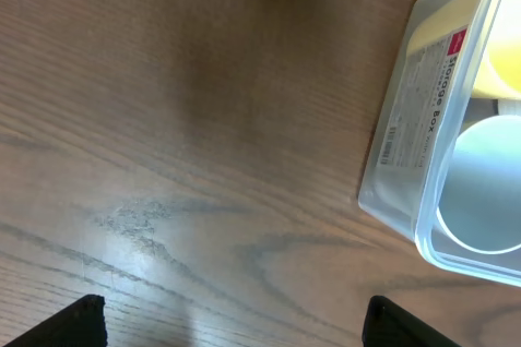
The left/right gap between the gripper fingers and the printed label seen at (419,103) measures 11.1 cm to the right.
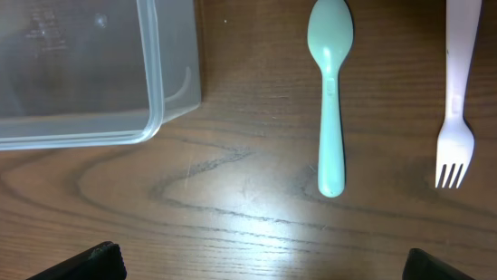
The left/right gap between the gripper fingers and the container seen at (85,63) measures 16.0 cm to the left.
